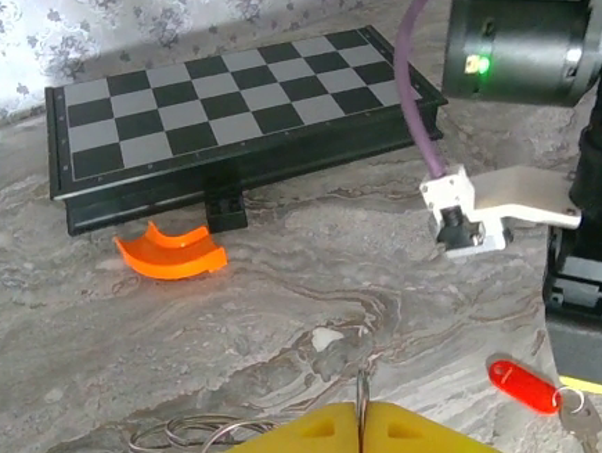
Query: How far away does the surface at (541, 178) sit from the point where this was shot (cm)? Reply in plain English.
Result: The estimated depth of the surface at (541, 178) from the camera is 26.5 cm.
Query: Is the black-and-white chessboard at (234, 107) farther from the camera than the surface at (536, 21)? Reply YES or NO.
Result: YES.
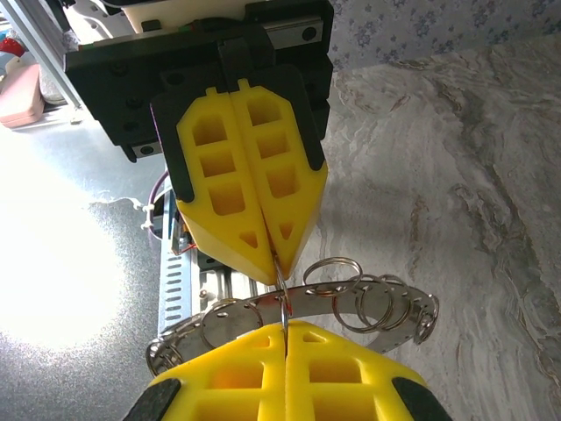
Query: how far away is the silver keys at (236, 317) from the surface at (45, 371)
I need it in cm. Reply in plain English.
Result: In the real scene, the surface at (45, 371) and the silver keys at (236, 317) are separated by 37.8 cm, point to point.
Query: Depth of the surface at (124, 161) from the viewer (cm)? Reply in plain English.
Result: Measured from the camera, the surface at (124, 161) is 54.4 cm away.
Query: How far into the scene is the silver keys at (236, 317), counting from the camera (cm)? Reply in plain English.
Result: The silver keys at (236, 317) are at a depth of 11.8 cm.
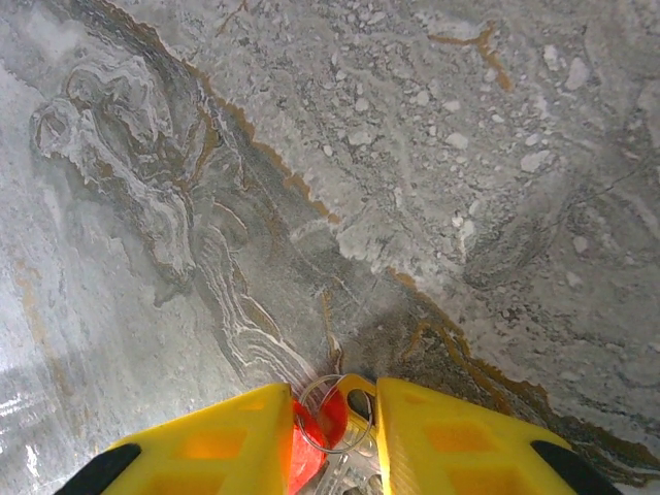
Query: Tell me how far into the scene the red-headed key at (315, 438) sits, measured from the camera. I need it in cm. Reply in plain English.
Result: The camera is separated from the red-headed key at (315, 438) by 10.3 cm.
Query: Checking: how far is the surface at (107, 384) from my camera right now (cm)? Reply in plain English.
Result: The distance from the camera to the surface at (107, 384) comes out to 14.7 cm.
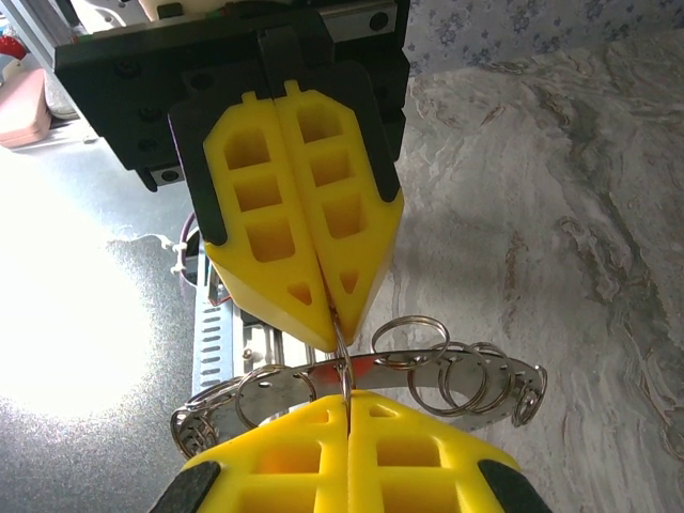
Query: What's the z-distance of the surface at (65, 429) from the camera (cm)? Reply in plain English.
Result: From the lens, the surface at (65, 429) is about 37.6 cm away.
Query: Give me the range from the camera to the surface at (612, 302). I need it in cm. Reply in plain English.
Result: In camera coordinates, the surface at (612, 302) has a depth of 39.1 cm.
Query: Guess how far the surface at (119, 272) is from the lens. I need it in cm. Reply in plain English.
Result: The range from the camera to the surface at (119, 272) is 46.8 cm.
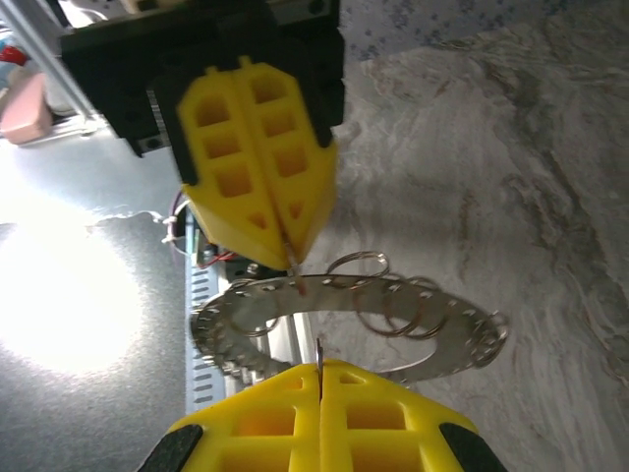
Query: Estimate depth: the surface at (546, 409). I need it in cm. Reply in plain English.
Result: The camera is separated from the surface at (546, 409) by 32.2 cm.
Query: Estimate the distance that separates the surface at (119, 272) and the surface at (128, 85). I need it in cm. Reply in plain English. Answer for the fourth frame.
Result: The distance of the surface at (119, 272) from the surface at (128, 85) is about 41.1 cm.
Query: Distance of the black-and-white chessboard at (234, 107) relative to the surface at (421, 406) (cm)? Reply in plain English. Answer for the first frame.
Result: Between the surface at (421, 406) and the black-and-white chessboard at (234, 107), the distance is 32.1 cm.
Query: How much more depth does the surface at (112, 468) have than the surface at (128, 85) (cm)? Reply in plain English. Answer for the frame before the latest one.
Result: Along the optical axis, the surface at (112, 468) is offset behind the surface at (128, 85) by 24.2 cm.
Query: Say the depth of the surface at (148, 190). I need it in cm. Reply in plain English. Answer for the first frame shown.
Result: Looking through the camera, the surface at (148, 190) is about 46.7 cm away.
